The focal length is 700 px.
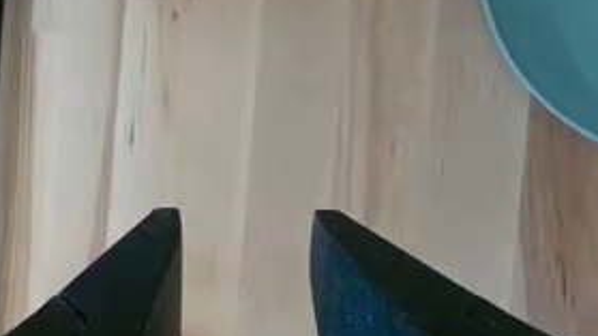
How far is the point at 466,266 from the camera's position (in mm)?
347

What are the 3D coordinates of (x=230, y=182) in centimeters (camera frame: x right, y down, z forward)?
(-3.9, 0.8, 38.5)

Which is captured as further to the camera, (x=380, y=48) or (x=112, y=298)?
(x=380, y=48)

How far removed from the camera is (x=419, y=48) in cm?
34.8

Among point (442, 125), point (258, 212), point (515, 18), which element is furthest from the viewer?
point (258, 212)

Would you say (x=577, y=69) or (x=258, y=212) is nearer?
(x=577, y=69)

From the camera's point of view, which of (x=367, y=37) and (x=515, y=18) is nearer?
(x=515, y=18)

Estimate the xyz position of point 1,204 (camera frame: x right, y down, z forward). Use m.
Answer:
(-0.198, 0.025, 0.440)

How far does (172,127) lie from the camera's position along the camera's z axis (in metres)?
0.40

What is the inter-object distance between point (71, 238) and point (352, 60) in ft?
0.67

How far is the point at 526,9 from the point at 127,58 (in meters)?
0.22

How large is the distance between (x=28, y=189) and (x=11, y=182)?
1.5 centimetres

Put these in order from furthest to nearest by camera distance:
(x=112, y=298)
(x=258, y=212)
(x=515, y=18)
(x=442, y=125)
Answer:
1. (x=258, y=212)
2. (x=442, y=125)
3. (x=515, y=18)
4. (x=112, y=298)

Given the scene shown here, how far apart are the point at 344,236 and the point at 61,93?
0.36 m

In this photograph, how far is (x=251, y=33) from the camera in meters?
0.38

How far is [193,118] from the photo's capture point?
1.279 ft

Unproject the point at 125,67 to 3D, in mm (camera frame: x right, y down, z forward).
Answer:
(-104, -60, 404)

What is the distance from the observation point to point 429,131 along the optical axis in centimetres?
34.9

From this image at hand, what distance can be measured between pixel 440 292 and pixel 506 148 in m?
0.27

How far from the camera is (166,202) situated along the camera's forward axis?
15.71 inches

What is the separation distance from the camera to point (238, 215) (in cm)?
38.4

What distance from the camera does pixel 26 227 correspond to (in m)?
0.43

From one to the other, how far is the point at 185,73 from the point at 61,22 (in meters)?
0.10
